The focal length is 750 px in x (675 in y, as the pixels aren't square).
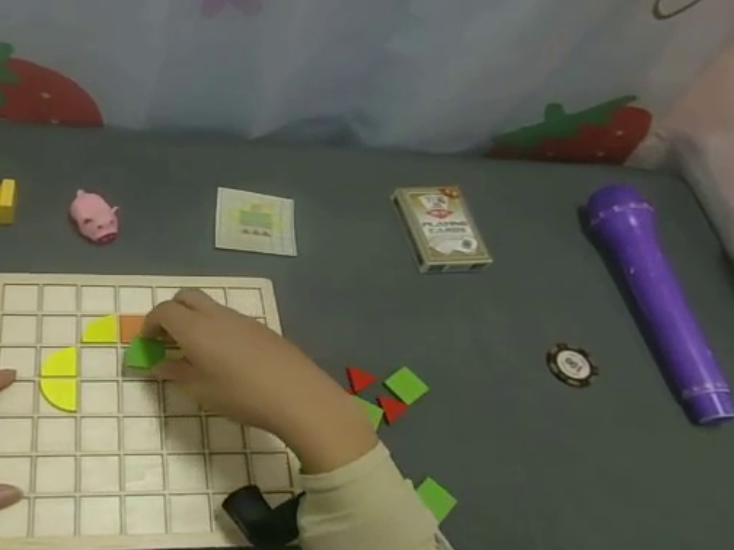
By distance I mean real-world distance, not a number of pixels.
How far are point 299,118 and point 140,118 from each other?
15.4 cm

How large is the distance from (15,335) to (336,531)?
0.270m

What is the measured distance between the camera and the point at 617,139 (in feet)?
2.733

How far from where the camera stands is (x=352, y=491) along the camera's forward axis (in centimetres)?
40.9

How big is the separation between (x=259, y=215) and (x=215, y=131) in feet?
0.432

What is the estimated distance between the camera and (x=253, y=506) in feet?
1.541

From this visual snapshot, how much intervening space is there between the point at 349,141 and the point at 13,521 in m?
0.502

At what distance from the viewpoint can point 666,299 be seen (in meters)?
0.710

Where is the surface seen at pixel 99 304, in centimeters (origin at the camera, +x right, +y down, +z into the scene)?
(-20.1, 2.7, 54.7)

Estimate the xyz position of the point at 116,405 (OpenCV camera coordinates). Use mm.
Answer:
(-172, 104, 507)

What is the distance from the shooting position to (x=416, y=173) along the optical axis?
0.772 meters

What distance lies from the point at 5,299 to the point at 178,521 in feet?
0.710

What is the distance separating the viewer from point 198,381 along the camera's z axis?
451 millimetres

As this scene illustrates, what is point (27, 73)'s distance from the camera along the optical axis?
58.8 cm

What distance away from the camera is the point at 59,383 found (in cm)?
49.8

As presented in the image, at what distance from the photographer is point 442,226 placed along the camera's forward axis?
688 millimetres

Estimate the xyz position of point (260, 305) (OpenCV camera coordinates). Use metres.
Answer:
(-0.082, 0.027, 0.594)
